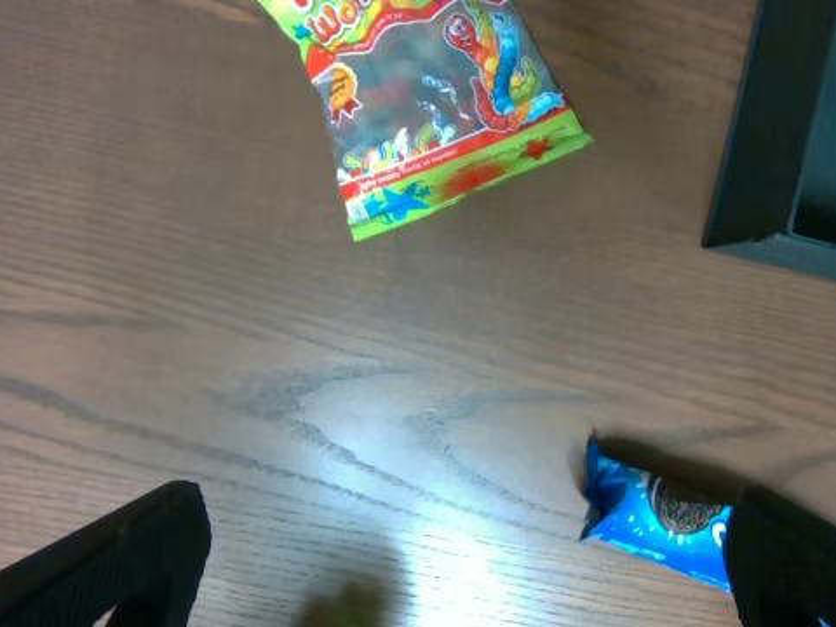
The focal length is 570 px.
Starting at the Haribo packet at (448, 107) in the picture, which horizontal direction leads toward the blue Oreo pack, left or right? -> Right.
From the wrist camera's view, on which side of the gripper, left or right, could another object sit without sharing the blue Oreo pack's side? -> Left.
